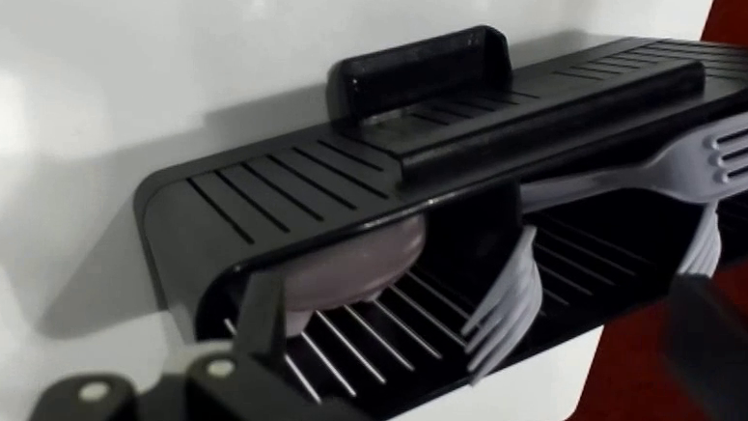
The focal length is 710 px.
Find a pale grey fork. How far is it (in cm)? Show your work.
Location: (734, 153)
Edge pixels: (677, 138), (698, 203)
Apparent size = sqrt((698 - 677)^2 + (203 - 138)^2) = 68 px
Physical size: about 2.3 cm
Distance from the camera = focal length * physical size / apparent size = 710 * 2.3 / 68 = 24.0 cm
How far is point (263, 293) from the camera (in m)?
0.15
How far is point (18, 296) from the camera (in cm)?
26.3
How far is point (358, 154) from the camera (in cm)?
24.1
